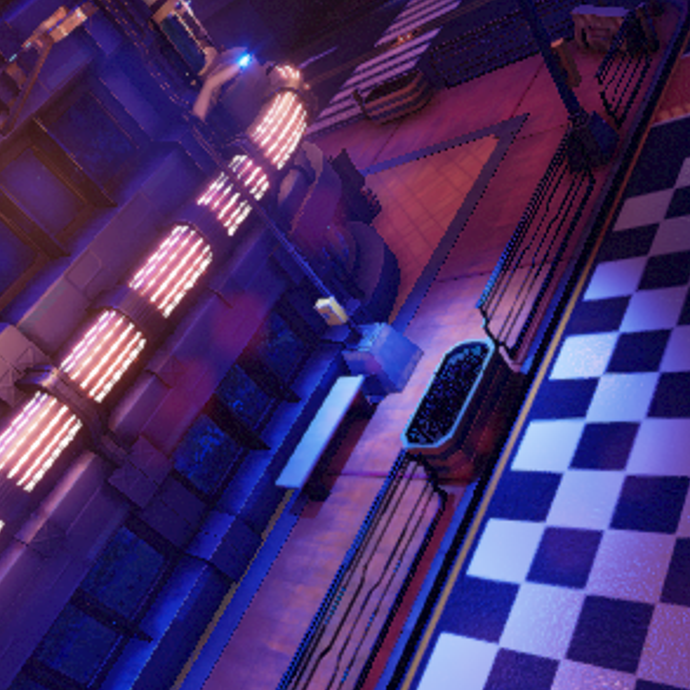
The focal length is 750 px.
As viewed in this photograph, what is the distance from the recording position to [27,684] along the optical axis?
11039 mm

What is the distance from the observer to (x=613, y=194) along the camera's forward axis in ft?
48.5

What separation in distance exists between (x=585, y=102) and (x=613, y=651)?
44.8ft

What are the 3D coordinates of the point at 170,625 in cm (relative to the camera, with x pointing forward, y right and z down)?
(1193, -278, 455)

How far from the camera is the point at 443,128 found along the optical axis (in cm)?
2203

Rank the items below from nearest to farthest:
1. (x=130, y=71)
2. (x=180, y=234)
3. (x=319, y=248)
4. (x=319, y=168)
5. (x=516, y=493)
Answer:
(x=516, y=493), (x=180, y=234), (x=130, y=71), (x=319, y=248), (x=319, y=168)

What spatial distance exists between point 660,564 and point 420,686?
134 inches

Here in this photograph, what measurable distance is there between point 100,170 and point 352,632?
827cm

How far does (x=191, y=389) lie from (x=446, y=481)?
447cm

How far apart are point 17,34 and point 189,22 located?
1471 inches

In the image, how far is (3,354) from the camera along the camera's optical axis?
10.6 metres

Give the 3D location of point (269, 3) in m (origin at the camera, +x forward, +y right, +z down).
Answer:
(43.30, -3.86, -18.10)

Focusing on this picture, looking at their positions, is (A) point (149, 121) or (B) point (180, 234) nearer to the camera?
(B) point (180, 234)

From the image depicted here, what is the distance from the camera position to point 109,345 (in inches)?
428

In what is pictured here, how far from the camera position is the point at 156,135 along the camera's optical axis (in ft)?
43.4

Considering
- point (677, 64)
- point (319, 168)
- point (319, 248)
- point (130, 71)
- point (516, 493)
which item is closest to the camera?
point (516, 493)

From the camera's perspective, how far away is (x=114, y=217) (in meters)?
12.1

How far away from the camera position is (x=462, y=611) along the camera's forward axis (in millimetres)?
9749

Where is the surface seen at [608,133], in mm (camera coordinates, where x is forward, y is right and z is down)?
(15600, 5431, -4256)

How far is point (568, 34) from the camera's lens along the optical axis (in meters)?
21.5

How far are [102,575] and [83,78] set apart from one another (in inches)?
306

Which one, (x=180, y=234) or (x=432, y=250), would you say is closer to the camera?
(x=180, y=234)

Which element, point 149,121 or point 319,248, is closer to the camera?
point 149,121
